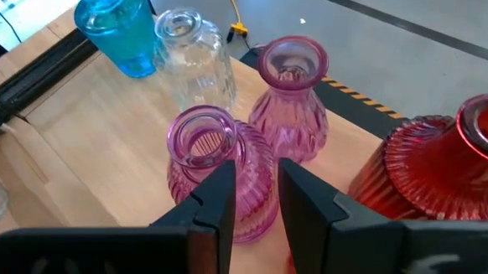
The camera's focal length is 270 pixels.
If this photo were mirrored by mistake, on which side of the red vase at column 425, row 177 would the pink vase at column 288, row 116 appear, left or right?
Right.
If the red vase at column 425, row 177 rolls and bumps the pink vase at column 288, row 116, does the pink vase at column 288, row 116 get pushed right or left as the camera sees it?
Left.
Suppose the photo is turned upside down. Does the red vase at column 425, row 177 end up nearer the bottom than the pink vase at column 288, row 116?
No.
